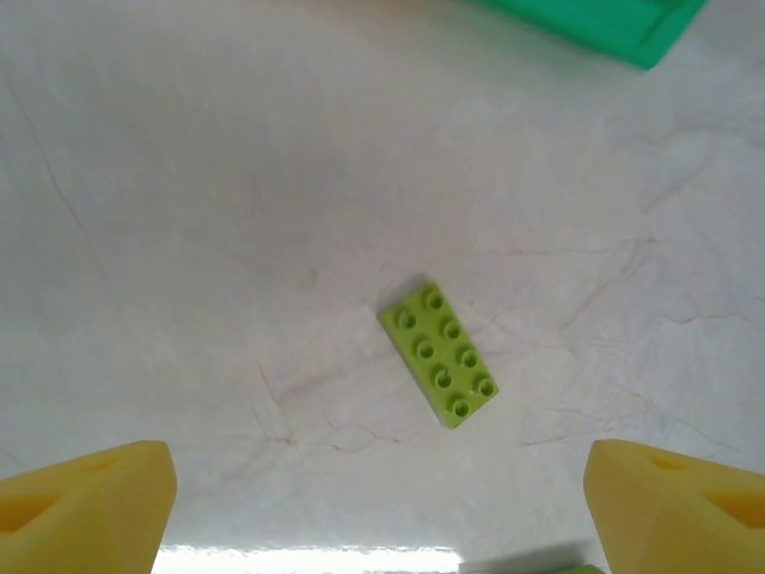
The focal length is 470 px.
> how far sideways is the lime green brick seen at 434,346 from the tool tip
Use centimetres. Just the number. Use signs: + is right.
2.6
